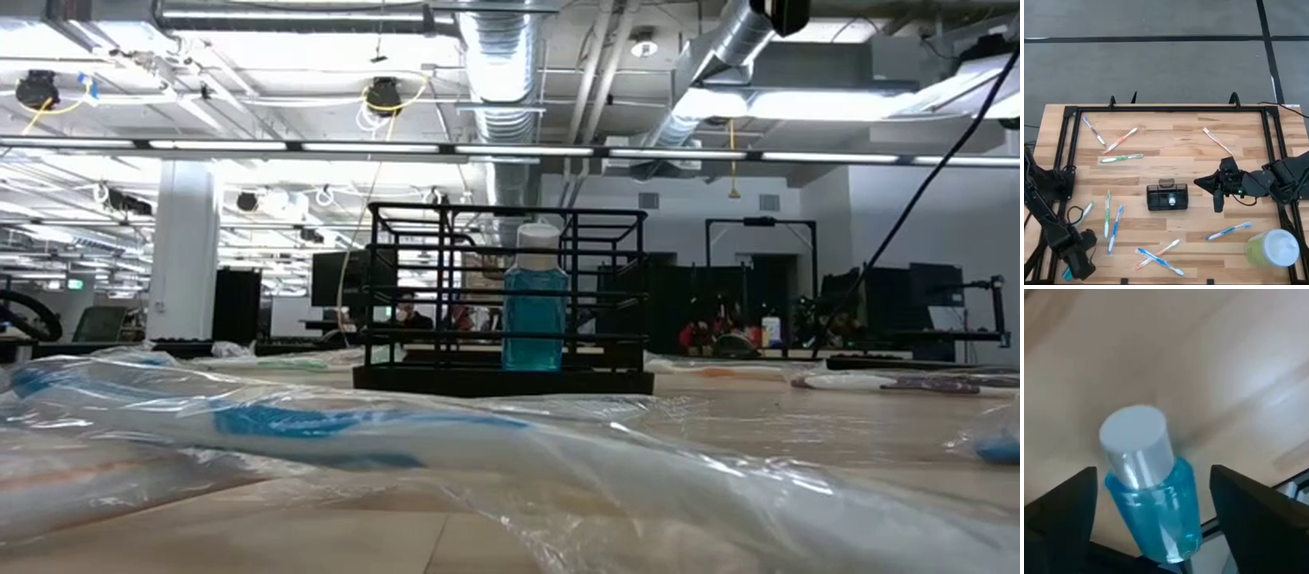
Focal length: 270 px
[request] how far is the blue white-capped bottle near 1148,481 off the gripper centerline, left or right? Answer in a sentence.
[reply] Laterally, the blue white-capped bottle near 1148,481 lies away from the gripper tips by 0.5 cm to the left.
